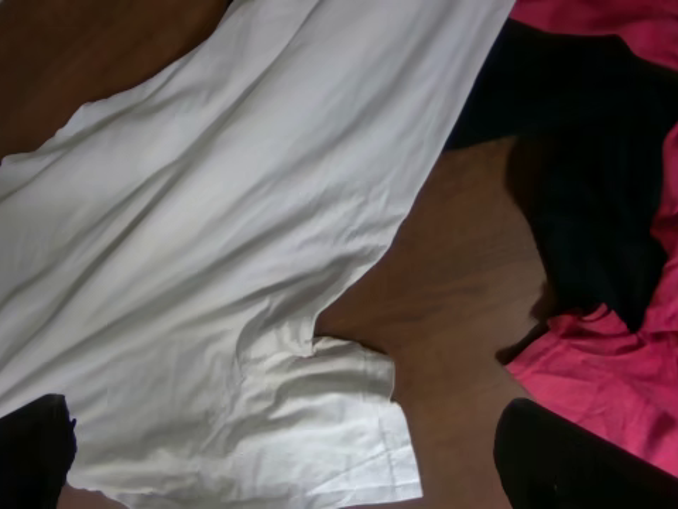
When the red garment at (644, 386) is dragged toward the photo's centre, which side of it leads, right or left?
left

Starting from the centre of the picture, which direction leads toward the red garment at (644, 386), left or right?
right

